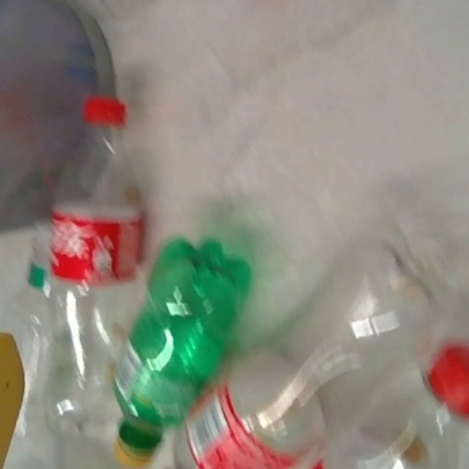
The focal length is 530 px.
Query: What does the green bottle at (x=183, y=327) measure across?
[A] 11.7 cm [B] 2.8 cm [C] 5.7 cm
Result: C
